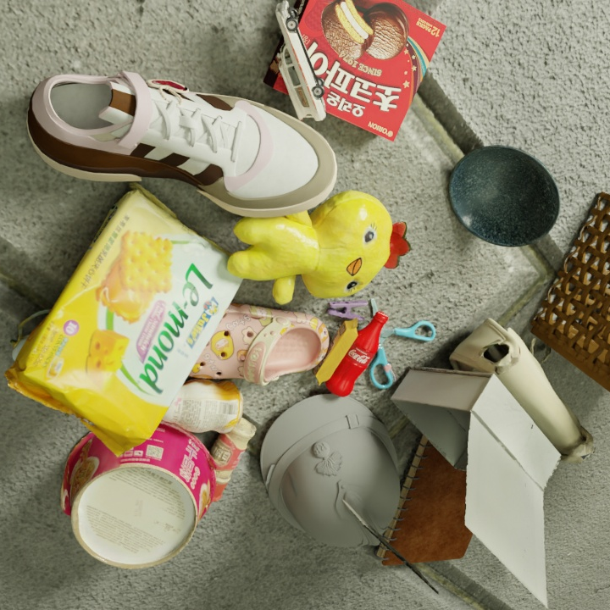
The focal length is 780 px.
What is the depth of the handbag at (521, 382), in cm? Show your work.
Opposite edges: (460, 342), (592, 450)
Physical size parallel to the image plane ≈ 22.6 cm
Apparent size = √((592 - 460)² + (450 - 342)²) = 171 px
Distance from the camera = focal length · physical size / apparent size = 780 · 22.6 / 171 = 103.1 cm
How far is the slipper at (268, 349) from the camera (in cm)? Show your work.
Opposite edges: (209, 342), (326, 353)
Physical size parallel to the image plane ≈ 13.7 cm
Apparent size = √((326 - 209)² + (353 - 342)²) = 118 px
Distance from the camera = focal length · physical size / apparent size = 780 · 13.7 / 118 = 90.6 cm
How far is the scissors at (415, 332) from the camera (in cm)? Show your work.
Opposite edges: (375, 299), (375, 387)
Physical size parallel to the image plane ≈ 11.5 cm
Apparent size = 387 - 299 = 88 px
Distance from the camera = focal length · physical size / apparent size = 780 · 11.5 / 88 = 101.9 cm
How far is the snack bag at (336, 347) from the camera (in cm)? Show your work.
Opposite edges: (355, 318), (319, 384)
Physical size parallel to the image plane ≈ 9.3 cm
Apparent size = √((355 - 319)² + (384 - 318)²) = 75 px
Distance from the camera = focal length · physical size / apparent size = 780 · 9.3 / 75 = 96.7 cm
